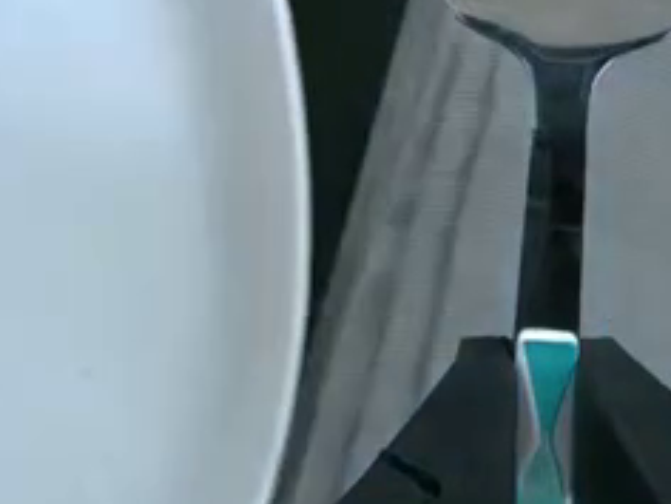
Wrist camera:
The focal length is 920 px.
<question>The point at column 604, row 160: more than 19 centimetres from the lens or not? Yes or no?</question>
<answer>no</answer>
<question>How far back from the lens is the point at column 311, row 471? No need to be exact. Spell it out.</question>
<answer>fifteen centimetres</answer>
<question>From where this photo was taken, how far away is the point at column 504, row 422? No need to be exact. Spell it out.</question>
<answer>eight centimetres</answer>
<question>I'm trying to tell which is farther from the camera, the point at column 38, row 445 or the point at column 618, row 485.</question>
<answer>the point at column 38, row 445</answer>
